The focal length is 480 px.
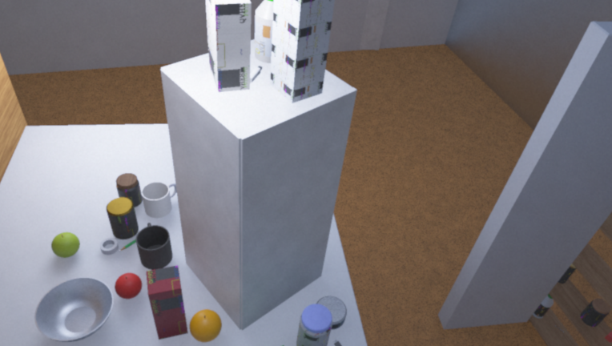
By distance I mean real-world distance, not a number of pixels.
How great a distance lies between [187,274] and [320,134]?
63.7cm

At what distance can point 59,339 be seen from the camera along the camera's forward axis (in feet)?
3.71

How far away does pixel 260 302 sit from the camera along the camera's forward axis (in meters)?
1.20

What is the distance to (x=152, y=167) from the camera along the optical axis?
5.383ft

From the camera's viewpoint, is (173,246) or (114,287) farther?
(173,246)

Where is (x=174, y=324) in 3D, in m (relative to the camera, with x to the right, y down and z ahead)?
(-0.322, 0.370, 1.160)

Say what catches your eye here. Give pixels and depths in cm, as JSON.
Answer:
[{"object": "box", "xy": [300, 41], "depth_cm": 81.6}, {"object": "can", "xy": [122, 218], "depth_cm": 134.1}, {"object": "jar", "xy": [129, 188], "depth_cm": 143.8}]

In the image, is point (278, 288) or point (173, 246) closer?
point (278, 288)

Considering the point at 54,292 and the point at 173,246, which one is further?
the point at 173,246

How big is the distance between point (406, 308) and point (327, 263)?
118.6 cm

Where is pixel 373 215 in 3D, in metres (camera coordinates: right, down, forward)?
(0.409, 0.254, 2.886)

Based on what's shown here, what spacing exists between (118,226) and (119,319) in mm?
272

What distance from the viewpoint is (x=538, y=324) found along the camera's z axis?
7.910 feet

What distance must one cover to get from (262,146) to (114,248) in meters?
0.74

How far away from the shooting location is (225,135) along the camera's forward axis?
2.754 feet

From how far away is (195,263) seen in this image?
129.5cm

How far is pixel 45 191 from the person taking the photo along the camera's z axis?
4.978 feet

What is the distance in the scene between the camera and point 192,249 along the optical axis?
1.26 metres
